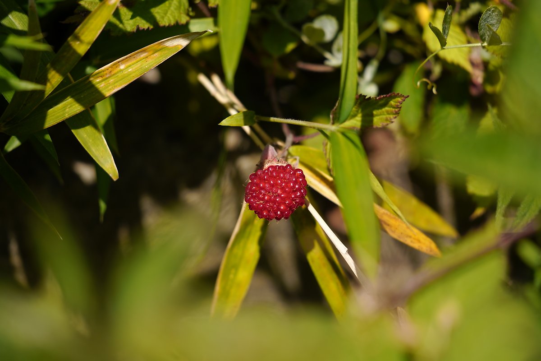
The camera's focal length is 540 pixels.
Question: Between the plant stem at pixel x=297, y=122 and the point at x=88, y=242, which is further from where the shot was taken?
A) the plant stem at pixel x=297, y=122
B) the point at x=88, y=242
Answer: B

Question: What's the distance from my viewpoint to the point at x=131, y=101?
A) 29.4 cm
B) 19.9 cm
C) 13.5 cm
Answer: B

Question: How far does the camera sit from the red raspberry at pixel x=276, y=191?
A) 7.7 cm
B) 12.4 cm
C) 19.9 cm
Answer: B

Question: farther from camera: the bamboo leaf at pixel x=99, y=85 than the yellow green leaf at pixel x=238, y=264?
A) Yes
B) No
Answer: B

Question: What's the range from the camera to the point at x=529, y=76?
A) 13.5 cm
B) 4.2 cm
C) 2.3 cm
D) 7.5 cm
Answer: D

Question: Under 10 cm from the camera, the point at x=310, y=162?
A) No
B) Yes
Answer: A

